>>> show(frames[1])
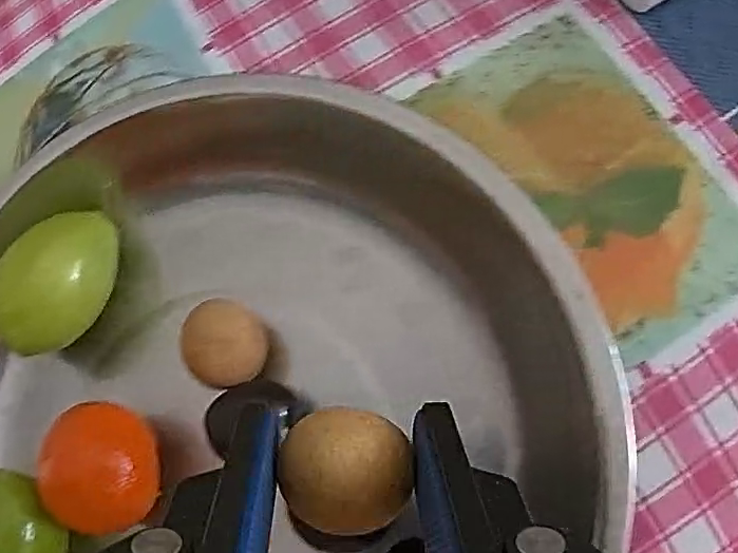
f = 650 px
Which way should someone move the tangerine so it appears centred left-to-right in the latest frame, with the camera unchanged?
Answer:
right
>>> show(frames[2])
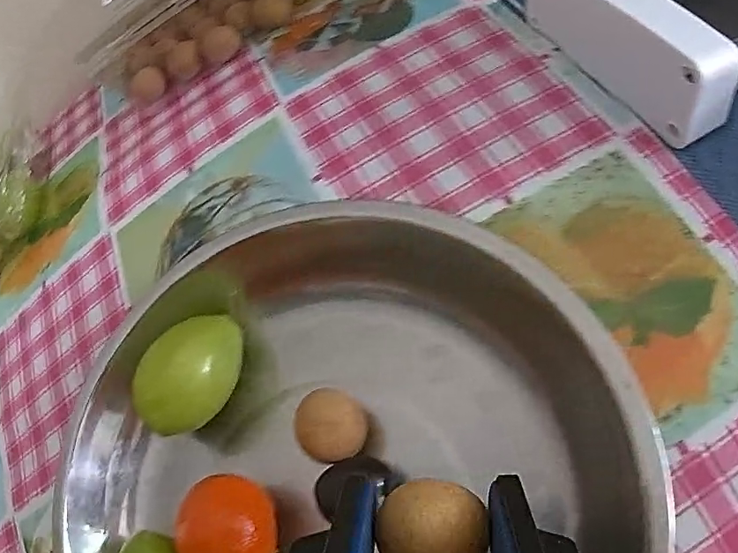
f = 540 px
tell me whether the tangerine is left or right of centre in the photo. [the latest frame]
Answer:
left
